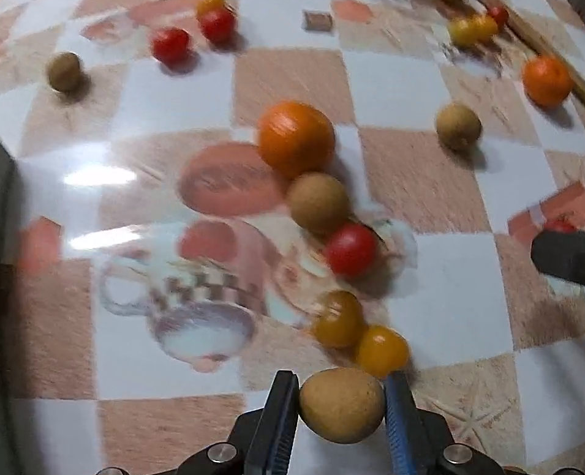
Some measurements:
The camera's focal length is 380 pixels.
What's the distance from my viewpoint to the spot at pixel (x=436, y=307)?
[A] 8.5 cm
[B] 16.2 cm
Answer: B
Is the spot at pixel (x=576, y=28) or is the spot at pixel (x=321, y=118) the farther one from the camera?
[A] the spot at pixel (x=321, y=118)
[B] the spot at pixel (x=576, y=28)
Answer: B
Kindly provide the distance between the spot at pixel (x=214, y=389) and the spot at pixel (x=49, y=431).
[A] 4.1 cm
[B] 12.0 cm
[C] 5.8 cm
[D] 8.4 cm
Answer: D
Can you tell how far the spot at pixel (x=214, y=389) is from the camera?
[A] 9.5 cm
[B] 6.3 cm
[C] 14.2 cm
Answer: C
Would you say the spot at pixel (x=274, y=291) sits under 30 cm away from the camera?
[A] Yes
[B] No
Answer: A
